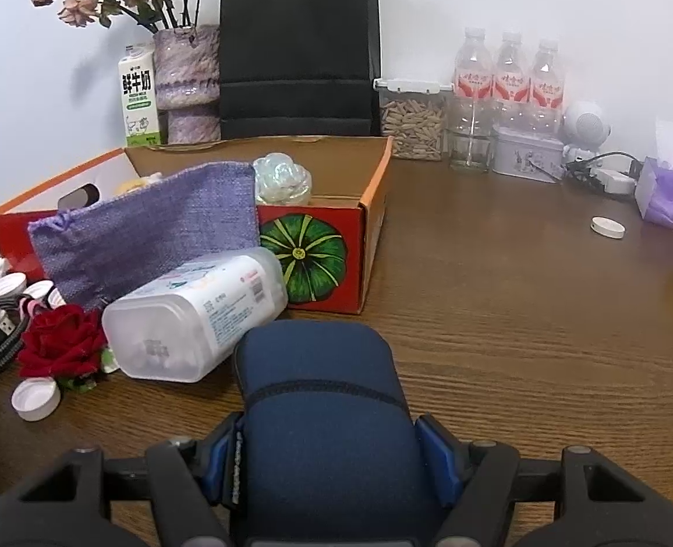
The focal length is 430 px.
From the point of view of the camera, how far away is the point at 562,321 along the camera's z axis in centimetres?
26.4

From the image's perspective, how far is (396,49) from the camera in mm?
677

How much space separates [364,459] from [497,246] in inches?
12.17

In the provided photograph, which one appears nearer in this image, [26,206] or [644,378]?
[644,378]

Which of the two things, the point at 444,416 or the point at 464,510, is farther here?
the point at 444,416

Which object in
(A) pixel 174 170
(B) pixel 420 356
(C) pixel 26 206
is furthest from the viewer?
(A) pixel 174 170

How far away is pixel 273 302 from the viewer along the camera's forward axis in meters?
0.230

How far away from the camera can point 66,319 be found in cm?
21.0

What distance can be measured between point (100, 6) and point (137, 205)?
62.8 cm

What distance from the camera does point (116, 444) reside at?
0.583 ft

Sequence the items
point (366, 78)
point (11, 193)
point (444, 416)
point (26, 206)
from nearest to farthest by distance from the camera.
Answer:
1. point (444, 416)
2. point (26, 206)
3. point (366, 78)
4. point (11, 193)

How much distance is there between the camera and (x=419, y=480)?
3.85 inches

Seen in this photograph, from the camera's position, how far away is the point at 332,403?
0.377 ft

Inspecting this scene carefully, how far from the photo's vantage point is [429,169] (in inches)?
23.88

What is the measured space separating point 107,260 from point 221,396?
0.115m

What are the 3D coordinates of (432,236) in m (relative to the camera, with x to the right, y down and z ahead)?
(0.087, -0.035, 0.386)

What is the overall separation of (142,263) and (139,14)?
24.28 inches

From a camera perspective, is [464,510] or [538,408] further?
[538,408]

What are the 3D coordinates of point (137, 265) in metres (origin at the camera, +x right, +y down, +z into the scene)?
(-0.127, -0.007, 0.257)

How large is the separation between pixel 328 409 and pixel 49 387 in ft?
0.594

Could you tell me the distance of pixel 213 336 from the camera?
18.5cm

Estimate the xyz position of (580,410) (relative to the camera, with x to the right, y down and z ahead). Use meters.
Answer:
(0.128, 0.069, 0.192)

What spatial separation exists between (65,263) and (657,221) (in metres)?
0.628
